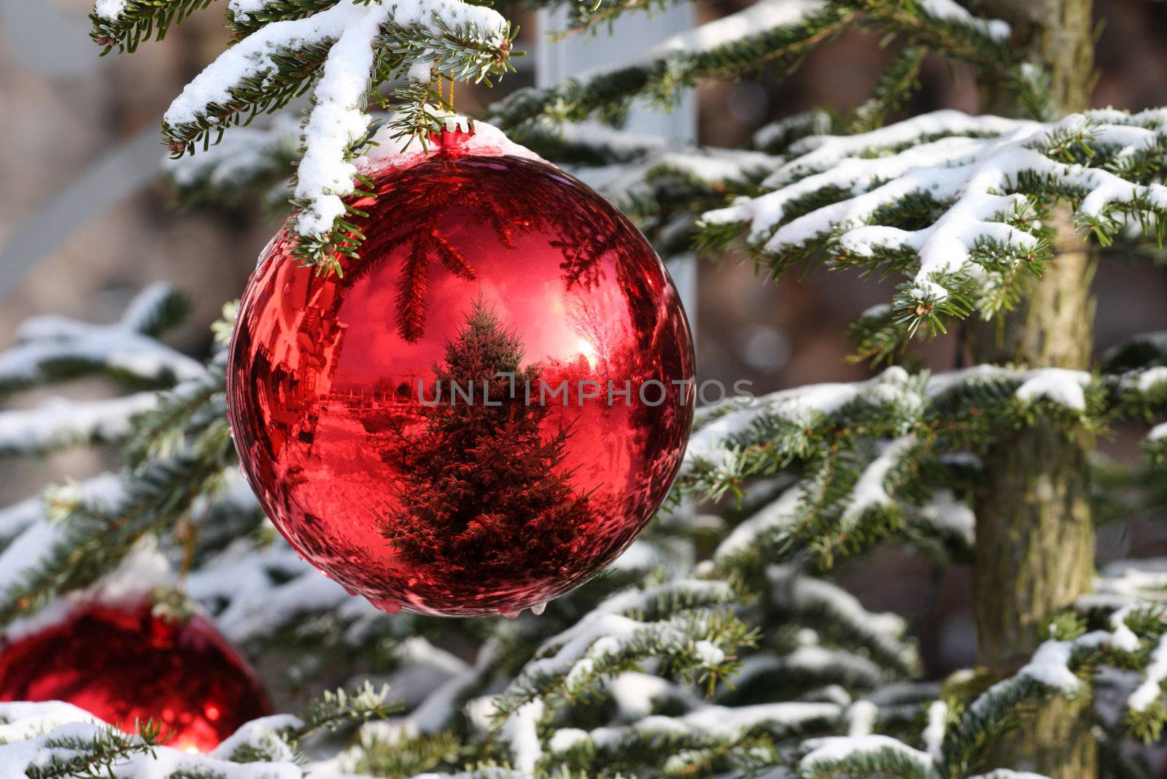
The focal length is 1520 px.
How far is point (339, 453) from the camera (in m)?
0.457
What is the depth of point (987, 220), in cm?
50.9
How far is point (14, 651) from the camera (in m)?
0.640
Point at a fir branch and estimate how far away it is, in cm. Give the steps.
Position in the image: (635, 644)
Edges: (497, 697), (740, 597)
Size in the image = sqrt((740 - 497)^2 + (697 - 597)^2) = 263 px
Real size: about 10.1 cm
Depth = focal length * real size / size in the image = 1520 * 10.1 / 263 = 58.4 cm
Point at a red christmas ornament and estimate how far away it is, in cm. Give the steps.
Position in the image: (466, 388)
Edges: (305, 556), (627, 220)
Size in the image = sqrt((627 - 305)^2 + (556 - 220)^2) = 465 px
Real size: about 14.1 cm
Depth = focal length * real size / size in the image = 1520 * 14.1 / 465 = 46.1 cm
